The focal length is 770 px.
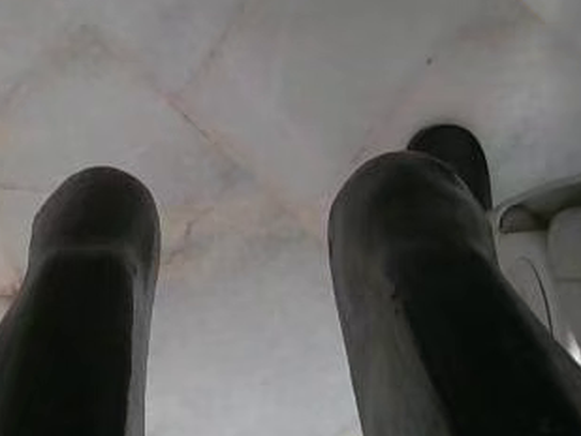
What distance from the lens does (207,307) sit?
1.963 ft

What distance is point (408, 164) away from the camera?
96 mm

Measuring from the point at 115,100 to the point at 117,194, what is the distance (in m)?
0.50

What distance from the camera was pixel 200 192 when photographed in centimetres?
58.5

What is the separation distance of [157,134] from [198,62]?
6.3 cm

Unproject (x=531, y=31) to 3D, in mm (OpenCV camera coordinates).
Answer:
(173, -137, 578)

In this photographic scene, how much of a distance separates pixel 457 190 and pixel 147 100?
506 mm

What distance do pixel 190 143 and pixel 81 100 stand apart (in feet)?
0.30

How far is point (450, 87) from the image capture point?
1.904ft

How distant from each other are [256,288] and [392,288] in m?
0.52

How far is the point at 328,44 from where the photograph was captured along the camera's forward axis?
0.57 meters

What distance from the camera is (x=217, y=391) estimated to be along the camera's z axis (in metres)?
0.61

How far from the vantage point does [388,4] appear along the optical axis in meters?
0.57

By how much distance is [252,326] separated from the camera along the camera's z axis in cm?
60.1

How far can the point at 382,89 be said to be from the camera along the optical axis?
57.8cm

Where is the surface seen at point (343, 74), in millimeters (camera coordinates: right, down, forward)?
(38, -107, 576)

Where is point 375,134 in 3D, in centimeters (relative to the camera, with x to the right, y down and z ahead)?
(6.1, -6.3, 58.2)
